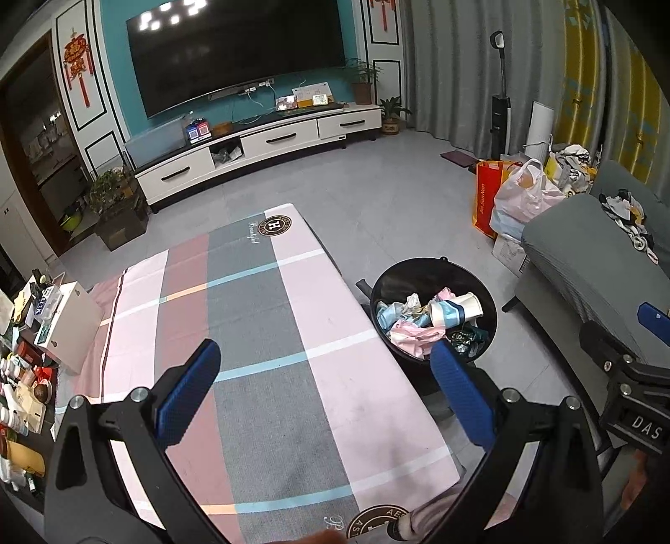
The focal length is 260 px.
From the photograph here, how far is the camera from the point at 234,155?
171.0cm

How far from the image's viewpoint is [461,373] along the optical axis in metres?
0.08

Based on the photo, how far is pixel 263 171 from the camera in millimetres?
1829

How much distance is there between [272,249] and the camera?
53.7 centimetres

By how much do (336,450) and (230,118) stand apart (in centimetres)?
215.2

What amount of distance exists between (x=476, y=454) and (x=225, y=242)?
89.8 cm

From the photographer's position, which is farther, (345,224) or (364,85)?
(364,85)

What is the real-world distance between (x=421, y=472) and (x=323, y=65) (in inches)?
93.48

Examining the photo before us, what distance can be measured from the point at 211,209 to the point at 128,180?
0.82 meters

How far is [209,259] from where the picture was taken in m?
0.54

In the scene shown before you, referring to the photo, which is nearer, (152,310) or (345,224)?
(152,310)

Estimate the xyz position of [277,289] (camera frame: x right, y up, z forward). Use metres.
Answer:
(-0.084, -0.037, 0.457)

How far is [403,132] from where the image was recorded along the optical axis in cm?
222.4

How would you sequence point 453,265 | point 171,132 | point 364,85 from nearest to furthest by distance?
1. point 453,265
2. point 171,132
3. point 364,85

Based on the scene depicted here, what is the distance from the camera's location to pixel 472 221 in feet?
3.84

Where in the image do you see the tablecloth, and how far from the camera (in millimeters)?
[251,319], 418 millimeters

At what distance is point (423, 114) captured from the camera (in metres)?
2.10

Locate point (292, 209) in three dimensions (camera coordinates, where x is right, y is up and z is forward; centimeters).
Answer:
(-8.0, 15.2, 63.8)
